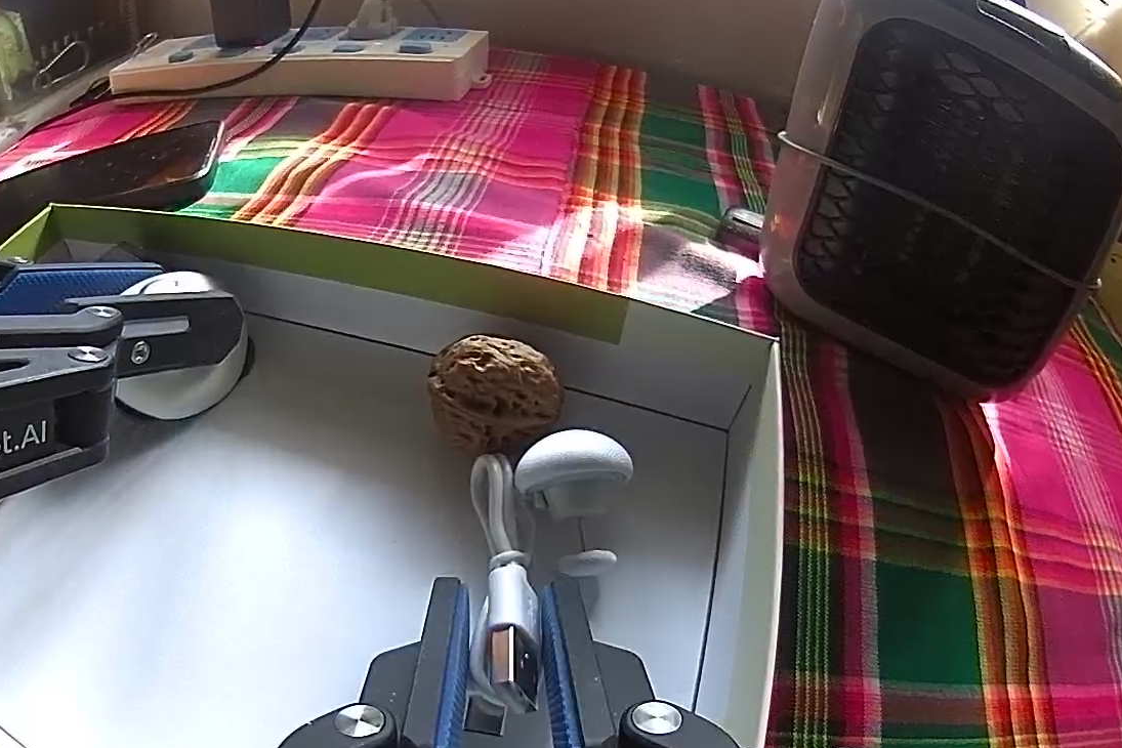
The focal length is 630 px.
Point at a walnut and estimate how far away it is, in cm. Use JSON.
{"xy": [494, 392], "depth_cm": 13.8}
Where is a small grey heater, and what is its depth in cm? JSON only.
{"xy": [961, 156], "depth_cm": 12.8}
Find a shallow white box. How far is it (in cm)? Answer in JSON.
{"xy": [204, 591], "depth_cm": 12.9}
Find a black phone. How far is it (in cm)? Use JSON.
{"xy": [164, 170], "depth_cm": 23.4}
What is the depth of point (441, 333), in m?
0.167
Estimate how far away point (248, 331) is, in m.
0.179
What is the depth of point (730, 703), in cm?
9.9
